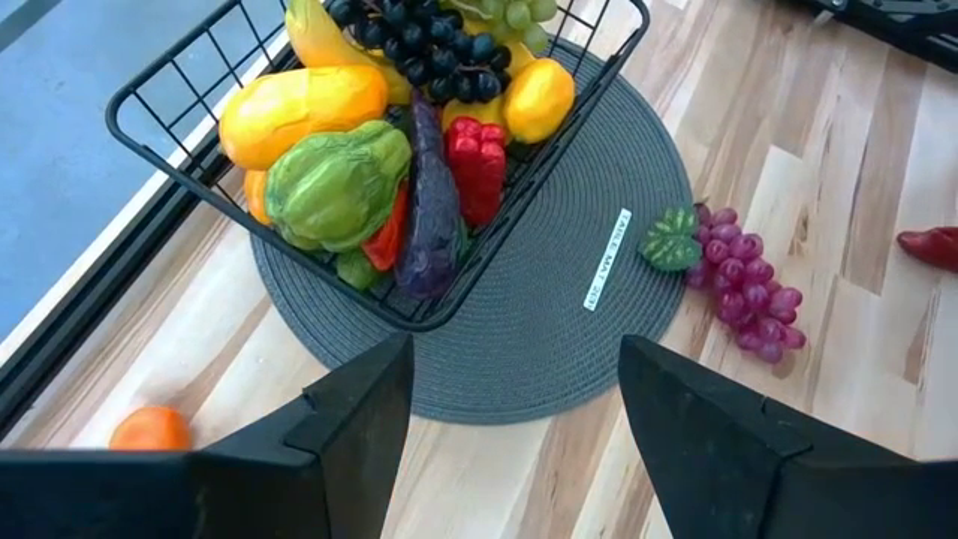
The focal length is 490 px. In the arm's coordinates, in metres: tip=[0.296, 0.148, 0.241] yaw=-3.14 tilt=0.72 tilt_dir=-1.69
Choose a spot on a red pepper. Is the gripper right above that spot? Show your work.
Red pepper: at (473, 139)
Where the gripper would land: (461, 429)
Error right in the image: about 0.000 m
Error up in the image: about 0.188 m
Image right, in the arm's axes = (cos(yaw), sin(yaw)) = (cos(-3.14), sin(-3.14)) = (-1.000, -0.002)
Image up, in the arm's axes = (-sin(yaw), cos(yaw)) = (0.002, -1.000)
Move = error right * image right + error up * image up = 0.000 * (-1.000, -0.002) + 0.188 * (0.002, -1.000) = (0.000, -0.188) m
Target = tip + move = (0.296, 0.148) + (0.000, -0.188) = (0.296, -0.040) m
Distance to move = sqrt(0.000^2 + (-0.188)^2) = 0.188 m
Lined up (within 0.02 m)? 0.188 >= 0.02, so no
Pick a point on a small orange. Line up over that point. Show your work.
Small orange: at (154, 427)
Where the gripper would land: (461, 429)
Error right in the image: about -0.192 m
Error up in the image: about -0.003 m
Image right, in the arm's axes = (cos(yaw), sin(yaw)) = (cos(-3.14), sin(-3.14)) = (-1.000, -0.002)
Image up, in the arm's axes = (-sin(yaw), cos(yaw)) = (0.002, -1.000)
Move = error right * image right + error up * image up = -0.192 * (-1.000, -0.002) + (-0.003) * (0.002, -1.000) = (0.192, 0.003) m
Target = tip + move = (0.296, 0.148) + (0.192, 0.003) = (0.488, 0.151) m
Distance to move = sqrt(0.192^2 + 0.003^2) = 0.192 m
Lined up before the move (within 0.02 m)? 0.192 >= 0.02, so no
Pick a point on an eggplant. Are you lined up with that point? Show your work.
Eggplant: at (427, 264)
Where the gripper would land: (461, 429)
Error right in the image: about -0.027 m
Error up in the image: about 0.087 m
Image right, in the arm's axes = (cos(yaw), sin(yaw)) = (cos(-3.14), sin(-3.14)) = (-1.000, -0.002)
Image up, in the arm's axes = (-sin(yaw), cos(yaw)) = (0.002, -1.000)
Move = error right * image right + error up * image up = -0.027 * (-1.000, -0.002) + 0.087 * (0.002, -1.000) = (0.027, -0.087) m
Target = tip + move = (0.296, 0.148) + (0.027, -0.087) = (0.323, 0.061) m
Distance to move = sqrt(0.027^2 + (-0.087)^2) = 0.091 m
Lined up (within 0.02 m)? 0.091 >= 0.02, so no
